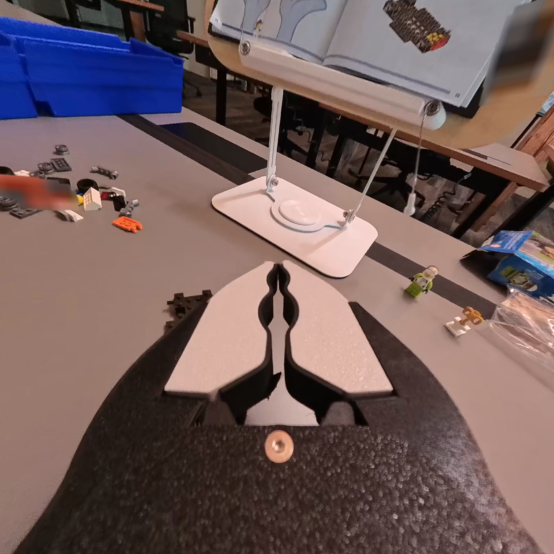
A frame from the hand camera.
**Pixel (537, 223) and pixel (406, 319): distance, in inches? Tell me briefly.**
Close to 147.0 inches.

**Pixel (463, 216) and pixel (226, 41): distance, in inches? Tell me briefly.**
Close to 99.6 inches.

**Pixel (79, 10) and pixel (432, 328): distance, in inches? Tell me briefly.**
Close to 273.2 inches.

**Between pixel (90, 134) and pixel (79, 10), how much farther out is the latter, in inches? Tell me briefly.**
145.5 inches more distance.

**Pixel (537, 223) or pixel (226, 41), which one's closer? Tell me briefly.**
Pixel (226, 41).

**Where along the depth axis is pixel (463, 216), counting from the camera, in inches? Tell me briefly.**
It's 82.9 inches away.

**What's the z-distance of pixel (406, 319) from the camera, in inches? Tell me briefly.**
It's roughly 10.3 inches from the lens.

